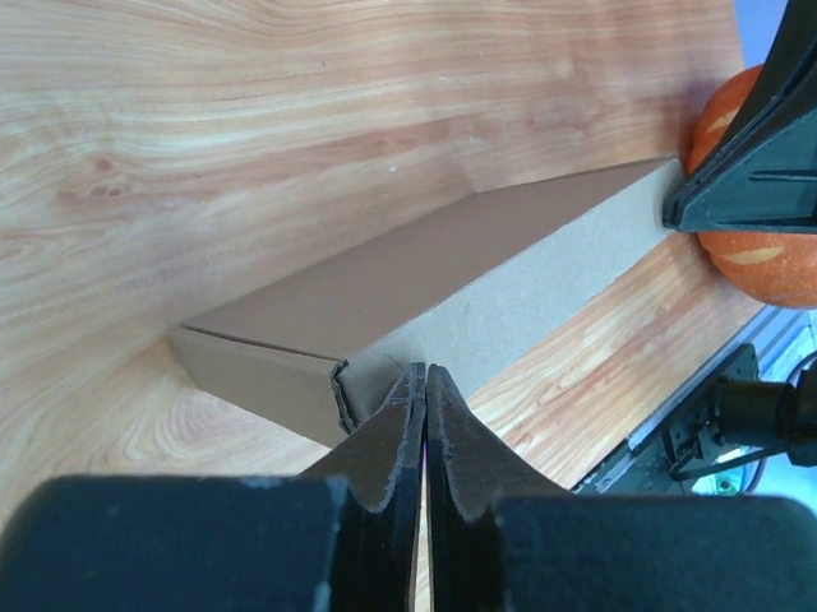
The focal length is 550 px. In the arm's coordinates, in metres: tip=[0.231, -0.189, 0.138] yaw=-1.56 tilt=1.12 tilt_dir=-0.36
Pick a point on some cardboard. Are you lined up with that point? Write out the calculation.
Cardboard: pixel (447, 293)
Where the gripper would land if lowered vertically: (247, 371)
Error right in the image ≈ 0.013 m
Error up in the image ≈ 0.024 m
Image right, in the arm's axes = (cos(yaw), sin(yaw)) = (cos(-1.56), sin(-1.56)) = (0.011, -1.000)
Image up, in the arm's axes = (-sin(yaw), cos(yaw)) = (1.000, 0.011)
Move = error right × image right + error up × image up = 0.013 × (0.011, -1.000) + 0.024 × (1.000, 0.011) = (0.024, -0.013) m
Target = tip + move = (0.231, -0.189) + (0.024, -0.013) = (0.255, -0.202) m
Length of the move = √(0.024² + (-0.013)²) = 0.027 m
Lined up (within 0.02 m)? 0.027 ≥ 0.02, so no
